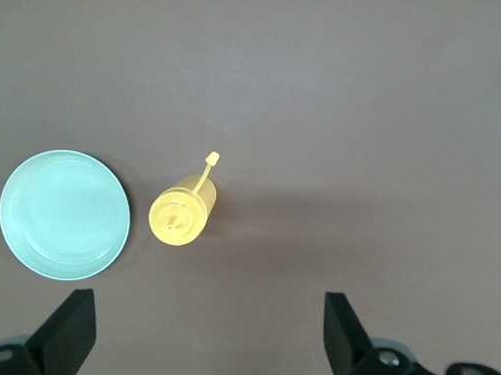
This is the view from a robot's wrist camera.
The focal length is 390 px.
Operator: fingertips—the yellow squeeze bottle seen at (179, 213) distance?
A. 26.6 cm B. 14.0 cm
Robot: A
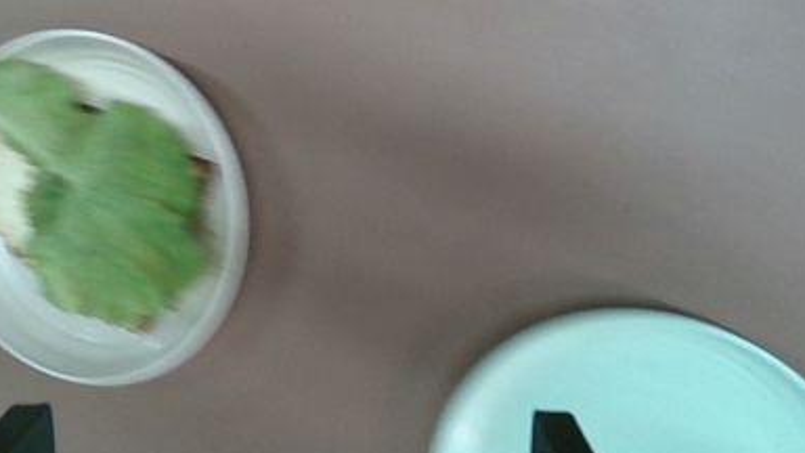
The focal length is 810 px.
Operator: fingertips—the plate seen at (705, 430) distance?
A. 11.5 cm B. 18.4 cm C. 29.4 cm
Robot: C
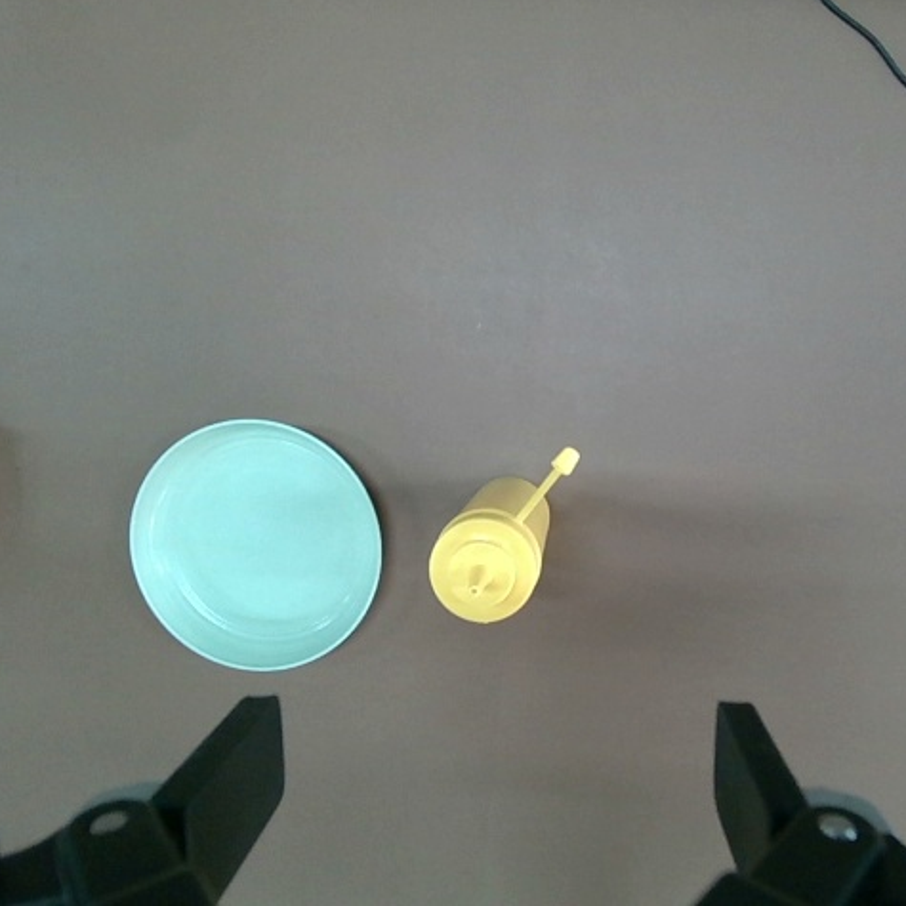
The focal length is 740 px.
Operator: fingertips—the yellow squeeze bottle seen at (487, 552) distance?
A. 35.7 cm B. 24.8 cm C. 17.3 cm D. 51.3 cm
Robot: B
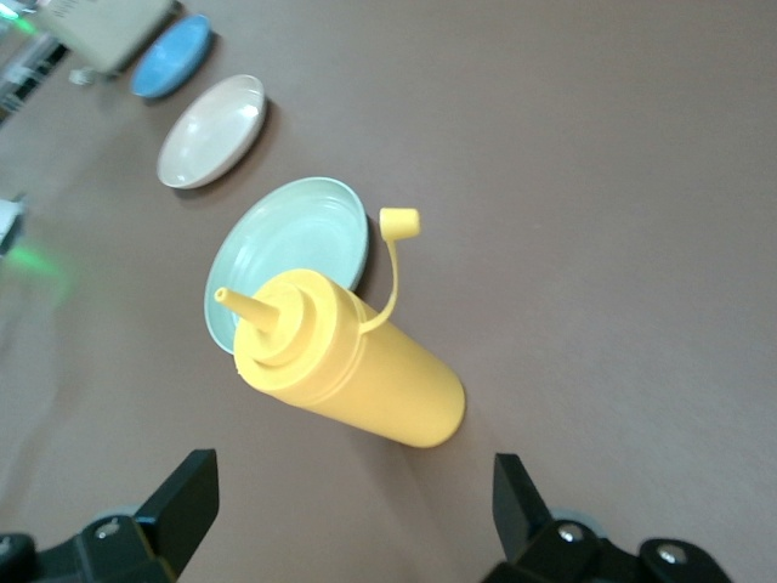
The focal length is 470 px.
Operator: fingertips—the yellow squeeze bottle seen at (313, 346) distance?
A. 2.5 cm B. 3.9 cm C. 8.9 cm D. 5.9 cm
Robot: D
